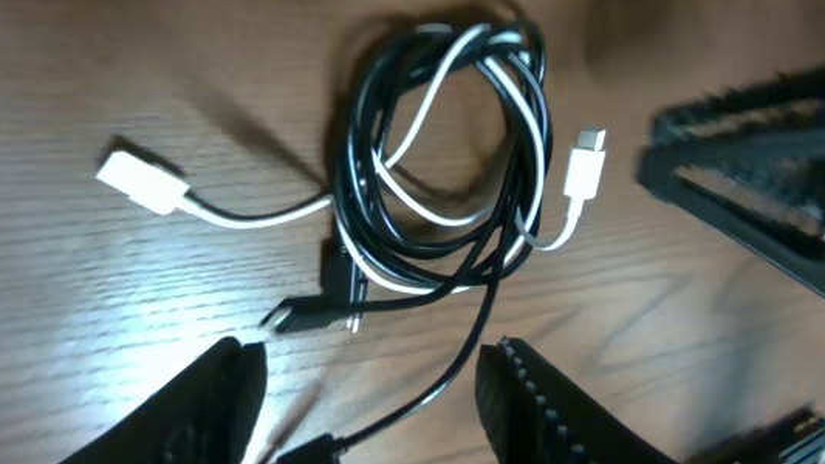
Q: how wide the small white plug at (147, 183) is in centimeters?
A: 1.4 centimeters
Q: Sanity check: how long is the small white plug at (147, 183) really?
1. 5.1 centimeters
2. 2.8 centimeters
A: 2
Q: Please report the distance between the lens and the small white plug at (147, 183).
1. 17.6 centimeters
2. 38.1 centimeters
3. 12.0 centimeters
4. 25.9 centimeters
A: 1
